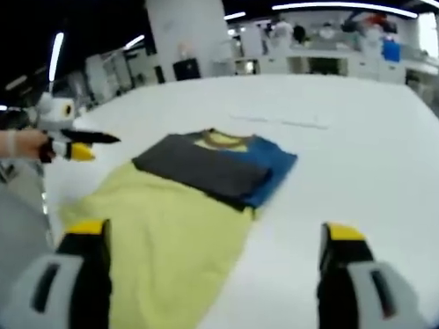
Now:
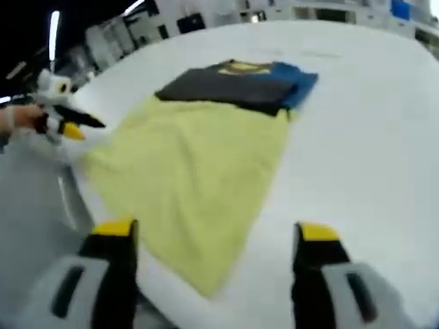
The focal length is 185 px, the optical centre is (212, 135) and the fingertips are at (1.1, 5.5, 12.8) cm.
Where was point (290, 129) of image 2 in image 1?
[253, 231]
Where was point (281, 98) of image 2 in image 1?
[247, 194]
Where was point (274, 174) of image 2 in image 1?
[227, 280]
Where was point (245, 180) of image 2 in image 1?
[197, 283]
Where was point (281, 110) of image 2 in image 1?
[247, 207]
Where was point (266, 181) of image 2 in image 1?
[217, 287]
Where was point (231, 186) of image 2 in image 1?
[185, 287]
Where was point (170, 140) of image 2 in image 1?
[136, 222]
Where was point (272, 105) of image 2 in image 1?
[238, 200]
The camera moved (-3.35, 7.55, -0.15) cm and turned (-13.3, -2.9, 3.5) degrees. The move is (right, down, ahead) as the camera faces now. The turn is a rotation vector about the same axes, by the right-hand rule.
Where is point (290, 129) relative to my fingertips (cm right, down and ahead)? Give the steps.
Match in image 1: (253, 231)
Lens distortion: too large to triangulate
Depth by eye ≈ 23.1 cm
Right of the camera ≈ 10.5 cm
Down from the camera ≈ -0.8 cm
From the fingertips = (right, down, depth) - fingertips = (10.5, -0.8, 23.1) - (1.1, 5.5, 12.8) = (9.4, -6.3, 10.3) cm
Between the fingers? no
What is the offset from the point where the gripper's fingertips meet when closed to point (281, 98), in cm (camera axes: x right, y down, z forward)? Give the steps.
Match in image 1: (247, 194)
Lens distortion: too large to triangulate
Depth by eye ≈ 27.3 cm
Right of the camera ≈ 10.8 cm
Down from the camera ≈ -5.8 cm
From the fingertips = (right, down, depth) - fingertips = (10.8, -5.8, 27.3) - (1.1, 5.5, 12.8) = (9.7, -11.3, 14.5) cm
Between the fingers? no
